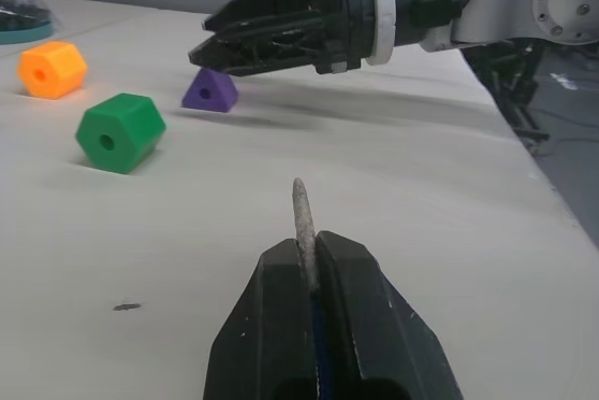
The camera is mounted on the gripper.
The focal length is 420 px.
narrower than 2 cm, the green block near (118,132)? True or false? false
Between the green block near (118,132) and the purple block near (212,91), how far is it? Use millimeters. 92
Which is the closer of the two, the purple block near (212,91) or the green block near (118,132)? green block
